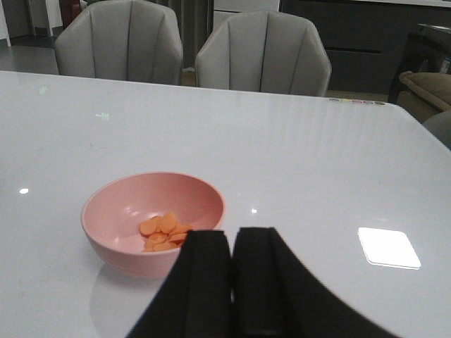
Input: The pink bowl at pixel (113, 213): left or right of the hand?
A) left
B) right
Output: A
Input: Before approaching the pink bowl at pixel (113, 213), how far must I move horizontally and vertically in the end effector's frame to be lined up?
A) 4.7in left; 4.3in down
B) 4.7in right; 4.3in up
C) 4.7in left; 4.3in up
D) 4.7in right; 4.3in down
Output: A
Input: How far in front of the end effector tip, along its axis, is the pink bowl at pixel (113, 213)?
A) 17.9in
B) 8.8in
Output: B
